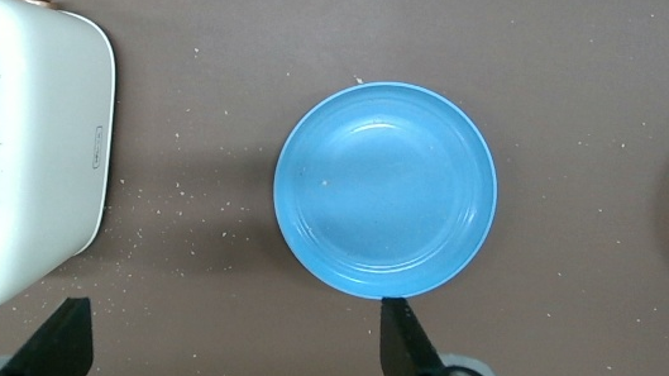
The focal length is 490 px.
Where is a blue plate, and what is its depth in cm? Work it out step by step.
Position in the image: (386, 191)
Opposite edges: (275, 190), (496, 190)
Size in pixels = 496 - 275 = 221 px
Actual size ≈ 19.8 cm
Distance = focal length · actual size / size in pixels = 490 · 19.8 / 221 = 43.9 cm
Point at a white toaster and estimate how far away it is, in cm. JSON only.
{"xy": [15, 75], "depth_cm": 31.0}
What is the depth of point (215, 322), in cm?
48.2
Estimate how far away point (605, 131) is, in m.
0.450
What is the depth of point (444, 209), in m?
0.451
